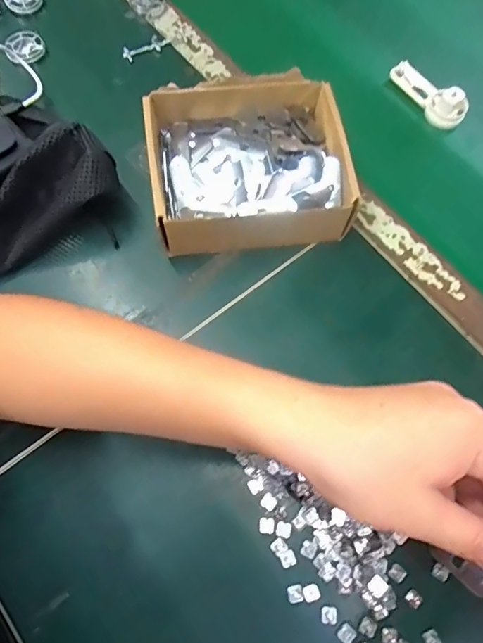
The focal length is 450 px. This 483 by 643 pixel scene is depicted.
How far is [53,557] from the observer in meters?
0.323

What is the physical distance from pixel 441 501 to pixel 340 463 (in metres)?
0.055

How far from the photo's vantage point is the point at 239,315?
0.392 metres

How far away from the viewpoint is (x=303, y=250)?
1.348ft

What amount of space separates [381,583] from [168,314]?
26.0 cm

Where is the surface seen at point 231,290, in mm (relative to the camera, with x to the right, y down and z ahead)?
(-8, -27, 397)

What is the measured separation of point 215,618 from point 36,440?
0.183 meters

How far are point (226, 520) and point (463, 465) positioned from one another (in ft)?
0.583

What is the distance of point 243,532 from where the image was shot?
1.083 feet

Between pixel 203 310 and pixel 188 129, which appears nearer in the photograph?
pixel 203 310

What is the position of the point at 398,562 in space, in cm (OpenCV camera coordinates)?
(11.2, 17.2, 32.4)

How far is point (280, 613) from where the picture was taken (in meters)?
0.315

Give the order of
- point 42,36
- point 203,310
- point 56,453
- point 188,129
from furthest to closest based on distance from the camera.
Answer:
1. point 42,36
2. point 188,129
3. point 203,310
4. point 56,453

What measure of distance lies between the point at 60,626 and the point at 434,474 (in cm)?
26.9

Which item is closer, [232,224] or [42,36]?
[232,224]

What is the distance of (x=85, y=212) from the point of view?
1.284ft

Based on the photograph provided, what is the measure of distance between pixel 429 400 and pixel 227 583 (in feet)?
0.652

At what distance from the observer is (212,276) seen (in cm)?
40.2

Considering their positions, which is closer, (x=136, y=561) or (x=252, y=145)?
(x=136, y=561)

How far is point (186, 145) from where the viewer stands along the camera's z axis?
0.430m

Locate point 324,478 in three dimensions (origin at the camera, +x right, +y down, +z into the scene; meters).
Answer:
(0.043, 0.081, 0.233)

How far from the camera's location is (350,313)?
1.286ft

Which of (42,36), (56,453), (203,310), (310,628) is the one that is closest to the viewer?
(310,628)
